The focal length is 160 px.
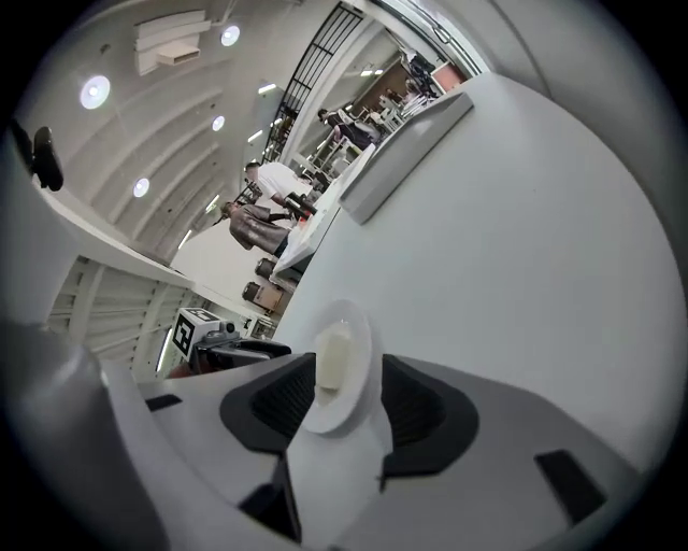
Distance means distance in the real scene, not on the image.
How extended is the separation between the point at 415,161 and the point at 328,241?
0.966 feet

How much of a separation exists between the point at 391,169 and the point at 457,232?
0.194 metres

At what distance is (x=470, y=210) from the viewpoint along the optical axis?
0.121 m

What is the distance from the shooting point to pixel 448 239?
0.130 m

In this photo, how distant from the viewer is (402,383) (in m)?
0.077

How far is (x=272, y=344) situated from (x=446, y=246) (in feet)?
0.896

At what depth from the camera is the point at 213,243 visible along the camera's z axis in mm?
3589

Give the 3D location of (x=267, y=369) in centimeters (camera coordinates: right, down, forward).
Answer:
(-4.1, 4.9, 7.3)

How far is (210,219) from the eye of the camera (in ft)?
15.728

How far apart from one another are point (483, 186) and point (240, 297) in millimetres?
4561

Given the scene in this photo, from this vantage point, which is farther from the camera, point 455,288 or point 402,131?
point 402,131

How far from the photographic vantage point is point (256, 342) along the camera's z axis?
24.1cm

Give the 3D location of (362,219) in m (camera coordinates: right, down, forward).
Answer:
(0.031, -0.108, 0.297)

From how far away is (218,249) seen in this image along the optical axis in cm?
362.7

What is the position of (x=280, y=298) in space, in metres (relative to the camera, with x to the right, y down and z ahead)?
(-1.639, 0.566, 3.837)

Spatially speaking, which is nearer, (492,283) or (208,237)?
(492,283)

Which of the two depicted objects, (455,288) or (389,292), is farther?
(389,292)

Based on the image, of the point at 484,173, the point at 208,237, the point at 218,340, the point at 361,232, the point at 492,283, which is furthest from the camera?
the point at 208,237

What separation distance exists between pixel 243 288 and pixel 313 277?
4209 mm

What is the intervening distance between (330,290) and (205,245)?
4943mm

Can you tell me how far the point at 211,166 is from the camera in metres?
3.901

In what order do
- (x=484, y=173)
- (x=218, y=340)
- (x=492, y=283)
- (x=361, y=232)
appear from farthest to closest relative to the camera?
1. (x=361, y=232)
2. (x=218, y=340)
3. (x=484, y=173)
4. (x=492, y=283)

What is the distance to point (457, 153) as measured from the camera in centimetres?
16.8
